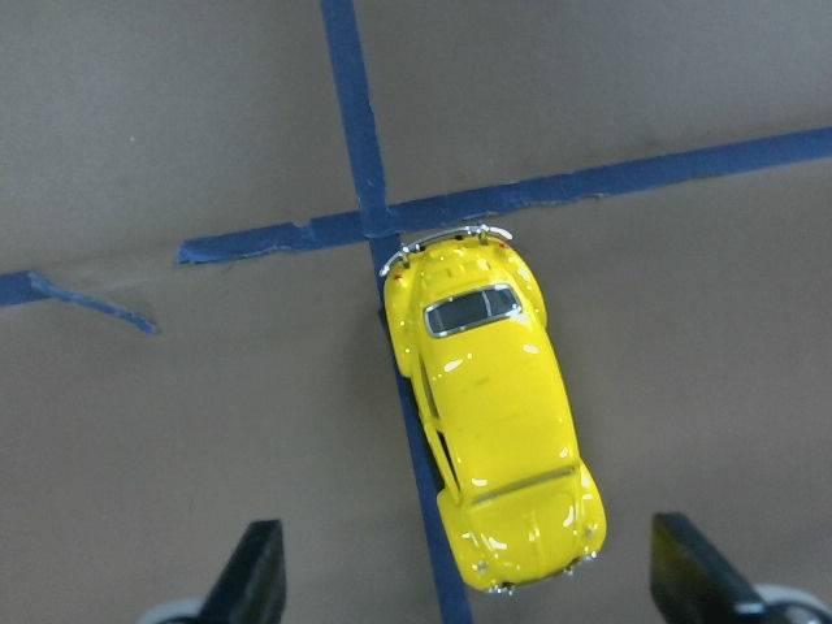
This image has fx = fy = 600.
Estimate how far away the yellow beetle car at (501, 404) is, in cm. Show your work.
Real span ~ 4.0 cm
Opposite edges: (424, 427), (563, 386)
Apparent span = sqrt((563 - 424)**2 + (427 - 386)**2) = 145 px
Depth = focal length * real span / apparent span = 600 * 4.0 / 145 = 16.6 cm
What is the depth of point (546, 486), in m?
0.167
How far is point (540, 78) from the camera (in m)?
0.194
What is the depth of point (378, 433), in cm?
19.7
